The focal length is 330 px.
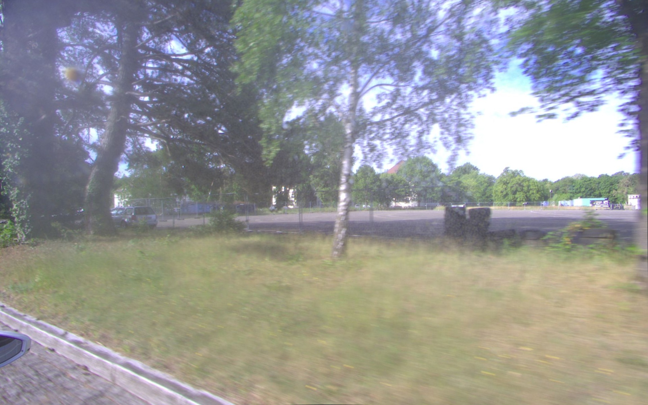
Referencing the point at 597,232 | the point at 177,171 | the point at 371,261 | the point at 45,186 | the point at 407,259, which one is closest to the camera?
the point at 371,261

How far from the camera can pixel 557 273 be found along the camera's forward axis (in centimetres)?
559

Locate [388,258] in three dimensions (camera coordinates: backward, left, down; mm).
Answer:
(-6897, -1336, 1001)

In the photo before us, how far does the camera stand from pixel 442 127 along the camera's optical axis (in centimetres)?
729

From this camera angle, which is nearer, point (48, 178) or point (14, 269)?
point (14, 269)

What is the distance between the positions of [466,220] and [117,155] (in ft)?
42.4

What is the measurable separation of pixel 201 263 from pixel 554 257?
7321 millimetres

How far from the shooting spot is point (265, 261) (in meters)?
7.55

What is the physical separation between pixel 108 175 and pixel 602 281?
14.8m

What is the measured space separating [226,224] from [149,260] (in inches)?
354

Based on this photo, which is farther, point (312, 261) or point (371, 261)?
point (312, 261)

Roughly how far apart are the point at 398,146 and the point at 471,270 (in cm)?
336

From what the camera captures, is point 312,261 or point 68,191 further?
point 68,191

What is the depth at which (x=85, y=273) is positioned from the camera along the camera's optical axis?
223 inches

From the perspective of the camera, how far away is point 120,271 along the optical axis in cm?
589

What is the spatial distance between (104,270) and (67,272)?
1.71ft

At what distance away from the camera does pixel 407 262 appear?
634cm

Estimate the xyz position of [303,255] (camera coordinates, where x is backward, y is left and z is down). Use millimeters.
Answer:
(-8389, 521, 1134)

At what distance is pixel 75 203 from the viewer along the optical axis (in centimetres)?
1810

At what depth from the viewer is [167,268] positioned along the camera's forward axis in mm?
6156

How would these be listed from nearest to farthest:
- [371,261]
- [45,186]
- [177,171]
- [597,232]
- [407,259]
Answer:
1. [371,261]
2. [407,259]
3. [597,232]
4. [45,186]
5. [177,171]

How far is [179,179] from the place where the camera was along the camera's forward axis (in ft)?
63.3

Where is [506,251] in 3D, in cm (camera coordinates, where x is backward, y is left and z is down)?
(-797, -438, 100)
